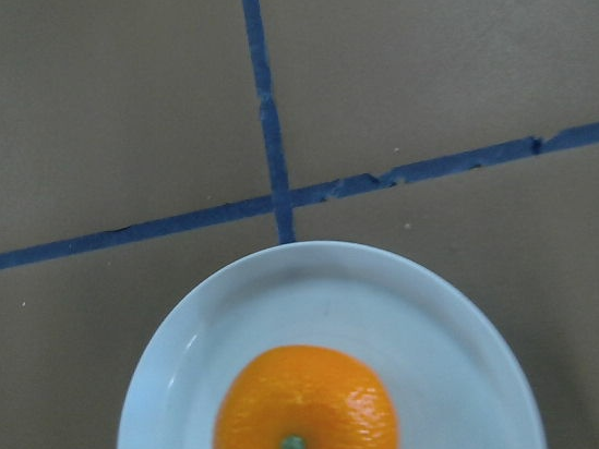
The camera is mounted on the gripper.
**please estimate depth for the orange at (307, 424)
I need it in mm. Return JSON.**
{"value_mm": 196}

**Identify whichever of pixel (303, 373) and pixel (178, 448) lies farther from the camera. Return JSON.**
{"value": "pixel (178, 448)"}

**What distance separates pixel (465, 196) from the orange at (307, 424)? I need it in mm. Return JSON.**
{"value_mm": 129}

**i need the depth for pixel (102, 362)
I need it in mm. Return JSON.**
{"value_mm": 270}

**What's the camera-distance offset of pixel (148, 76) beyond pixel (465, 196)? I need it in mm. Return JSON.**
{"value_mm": 59}

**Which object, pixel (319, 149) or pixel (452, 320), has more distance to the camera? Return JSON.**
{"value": "pixel (319, 149)"}

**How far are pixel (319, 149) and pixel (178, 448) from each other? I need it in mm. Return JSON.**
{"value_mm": 167}

